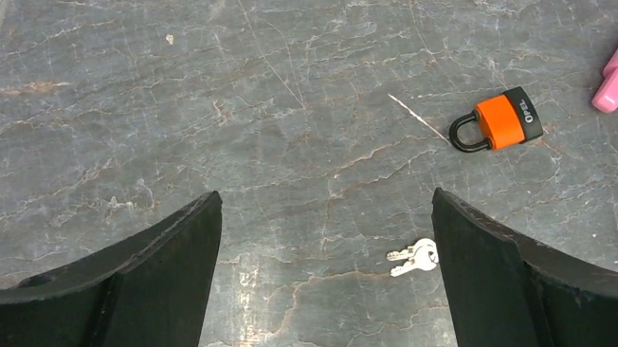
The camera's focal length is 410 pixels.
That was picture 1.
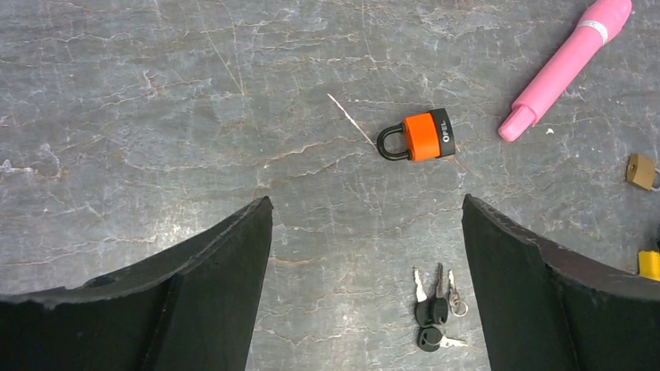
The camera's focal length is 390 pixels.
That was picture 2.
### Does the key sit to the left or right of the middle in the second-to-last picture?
Right

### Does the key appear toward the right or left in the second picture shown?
Right

